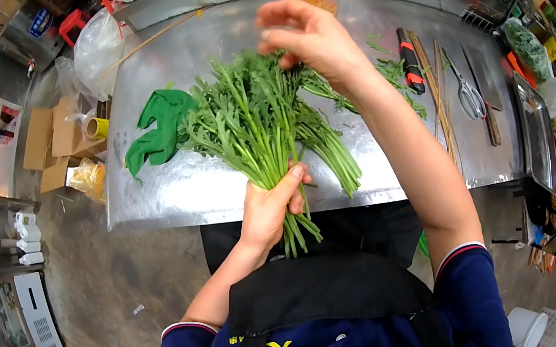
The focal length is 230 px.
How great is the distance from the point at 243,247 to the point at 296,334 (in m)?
0.121

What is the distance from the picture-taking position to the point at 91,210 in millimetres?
1188

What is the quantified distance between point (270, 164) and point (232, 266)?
0.137m

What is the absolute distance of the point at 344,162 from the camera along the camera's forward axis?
40.9 cm

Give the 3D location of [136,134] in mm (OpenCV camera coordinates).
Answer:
(-321, -97, 461)

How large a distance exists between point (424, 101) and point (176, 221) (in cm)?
61.7

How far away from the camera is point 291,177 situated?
273mm

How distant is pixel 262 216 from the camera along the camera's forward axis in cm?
26.0

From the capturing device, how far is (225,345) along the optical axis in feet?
0.605

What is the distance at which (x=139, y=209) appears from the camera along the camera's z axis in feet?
1.403

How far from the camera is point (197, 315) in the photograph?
0.945 feet

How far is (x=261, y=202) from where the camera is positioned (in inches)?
10.41

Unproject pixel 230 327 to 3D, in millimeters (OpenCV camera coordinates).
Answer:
(-47, 158, 199)

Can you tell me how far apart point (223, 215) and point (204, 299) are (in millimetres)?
170

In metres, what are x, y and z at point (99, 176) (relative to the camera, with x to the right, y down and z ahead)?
(-0.646, -0.004, 0.672)

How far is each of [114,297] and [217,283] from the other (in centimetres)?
138.1

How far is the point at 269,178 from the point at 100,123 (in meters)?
0.872

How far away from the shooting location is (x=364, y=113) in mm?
212
